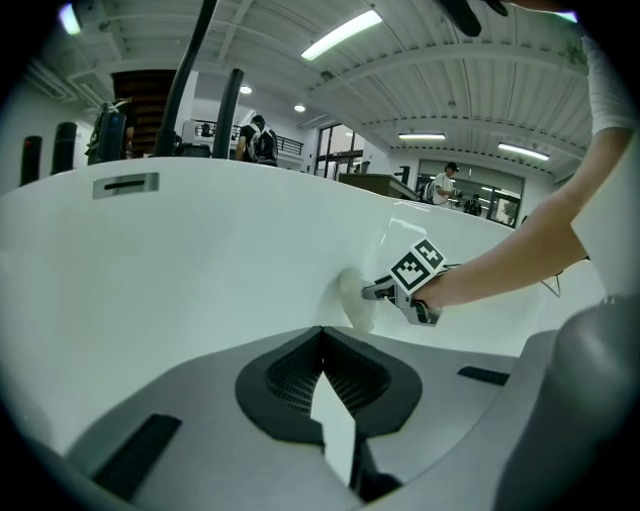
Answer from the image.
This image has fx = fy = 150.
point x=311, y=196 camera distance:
34.2 cm
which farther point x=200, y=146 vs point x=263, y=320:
Point x=200, y=146
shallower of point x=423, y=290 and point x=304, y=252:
Point x=423, y=290
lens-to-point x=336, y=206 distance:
39.4 cm
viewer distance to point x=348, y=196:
41.5 cm
